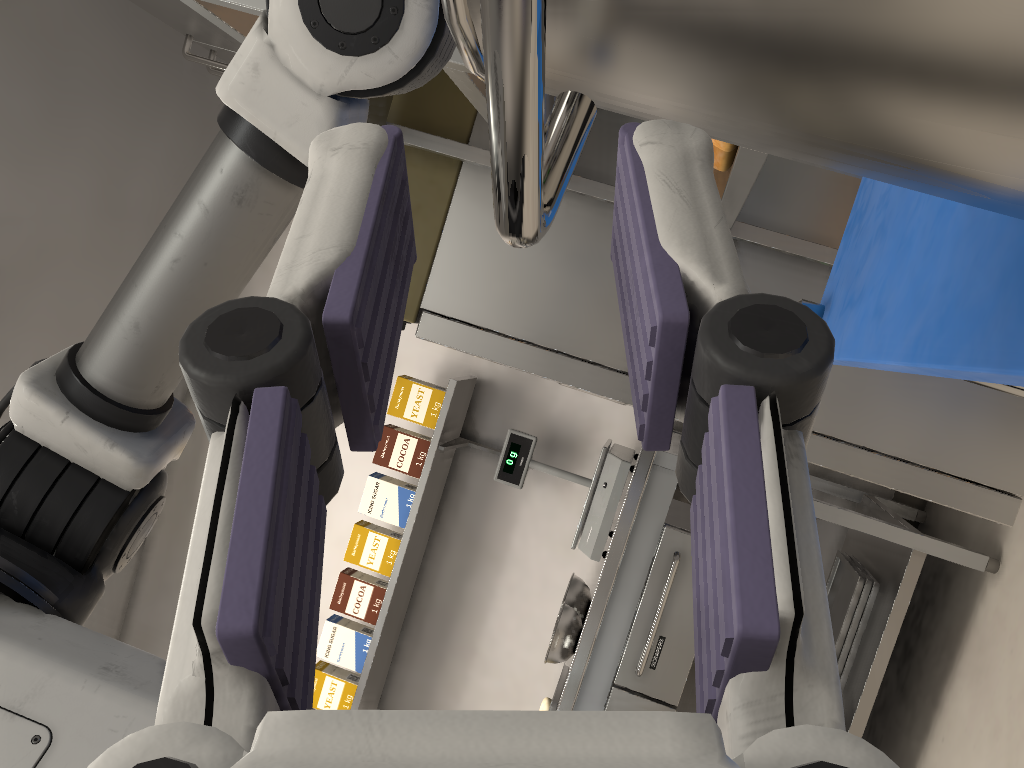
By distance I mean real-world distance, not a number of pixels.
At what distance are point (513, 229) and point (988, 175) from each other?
10.1cm

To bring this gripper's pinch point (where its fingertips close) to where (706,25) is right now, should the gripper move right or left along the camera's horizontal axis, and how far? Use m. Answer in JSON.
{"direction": "right", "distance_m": 0.038}

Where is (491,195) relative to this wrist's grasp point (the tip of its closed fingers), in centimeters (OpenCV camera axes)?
(-3.5, -30.4, 146.1)

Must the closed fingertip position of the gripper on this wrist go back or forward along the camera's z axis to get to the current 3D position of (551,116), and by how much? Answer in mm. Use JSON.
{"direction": "forward", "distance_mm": 76}

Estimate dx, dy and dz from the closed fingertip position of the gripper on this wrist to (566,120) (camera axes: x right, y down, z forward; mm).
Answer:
(12, -39, 73)

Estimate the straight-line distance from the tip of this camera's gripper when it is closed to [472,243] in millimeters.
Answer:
1488

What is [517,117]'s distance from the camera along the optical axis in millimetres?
155

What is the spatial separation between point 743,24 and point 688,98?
3.2cm

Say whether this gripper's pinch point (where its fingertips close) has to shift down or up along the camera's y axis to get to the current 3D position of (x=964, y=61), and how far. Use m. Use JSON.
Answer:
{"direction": "up", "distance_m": 0.038}

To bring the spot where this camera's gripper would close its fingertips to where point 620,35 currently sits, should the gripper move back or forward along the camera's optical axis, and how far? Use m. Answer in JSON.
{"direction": "forward", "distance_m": 0.055}

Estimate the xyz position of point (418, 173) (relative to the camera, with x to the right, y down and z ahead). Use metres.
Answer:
(-0.163, -0.367, 1.616)

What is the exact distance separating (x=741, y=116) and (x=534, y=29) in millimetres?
83

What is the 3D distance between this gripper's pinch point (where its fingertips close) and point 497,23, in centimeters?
3.3

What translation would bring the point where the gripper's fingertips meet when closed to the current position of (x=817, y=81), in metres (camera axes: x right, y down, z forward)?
(0.060, -0.040, 0.047)

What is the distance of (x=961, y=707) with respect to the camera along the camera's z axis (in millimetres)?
2196

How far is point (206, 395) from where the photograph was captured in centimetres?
10.1

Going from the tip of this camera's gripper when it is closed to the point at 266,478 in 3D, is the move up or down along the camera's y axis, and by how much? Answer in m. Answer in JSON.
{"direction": "down", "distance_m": 0.029}

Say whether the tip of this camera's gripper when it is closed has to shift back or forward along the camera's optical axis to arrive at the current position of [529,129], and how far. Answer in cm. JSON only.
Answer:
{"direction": "forward", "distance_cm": 2.4}

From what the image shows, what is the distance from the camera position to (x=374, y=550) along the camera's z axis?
303.4cm

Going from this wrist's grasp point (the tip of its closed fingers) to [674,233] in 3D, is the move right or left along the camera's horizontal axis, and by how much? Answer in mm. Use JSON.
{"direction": "right", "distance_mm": 20}
